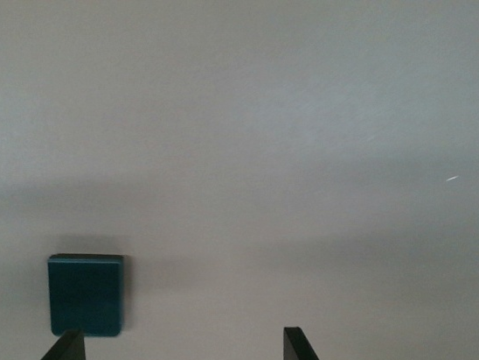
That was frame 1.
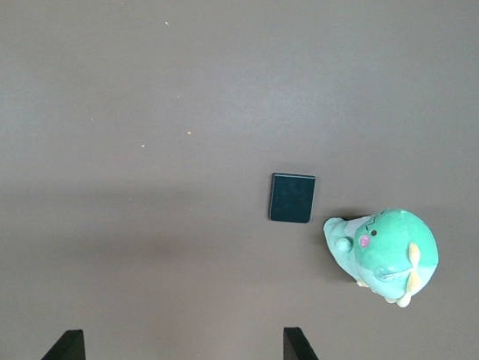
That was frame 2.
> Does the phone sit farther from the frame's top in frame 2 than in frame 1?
No
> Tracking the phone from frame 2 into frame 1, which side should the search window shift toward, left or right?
Left
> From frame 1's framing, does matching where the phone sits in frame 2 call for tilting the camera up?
No
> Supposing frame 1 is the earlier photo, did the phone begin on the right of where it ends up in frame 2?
No
